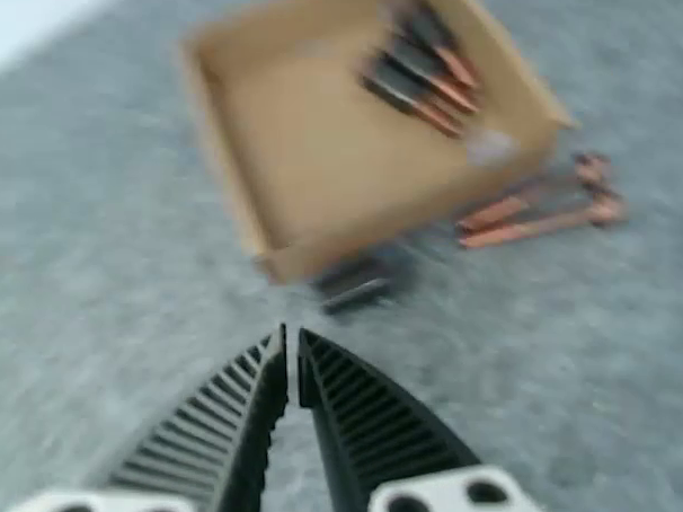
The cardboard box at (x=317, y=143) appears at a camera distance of 13.2 inches.
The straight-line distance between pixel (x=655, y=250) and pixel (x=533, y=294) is 2.5 inches.
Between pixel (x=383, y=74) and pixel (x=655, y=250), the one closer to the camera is pixel (x=655, y=250).
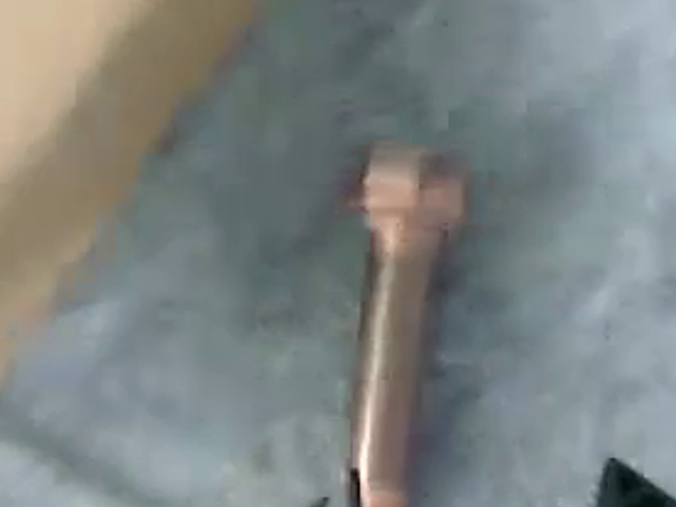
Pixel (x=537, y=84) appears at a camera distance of 6.5 inches.
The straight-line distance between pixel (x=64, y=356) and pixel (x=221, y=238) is 1.1 inches.
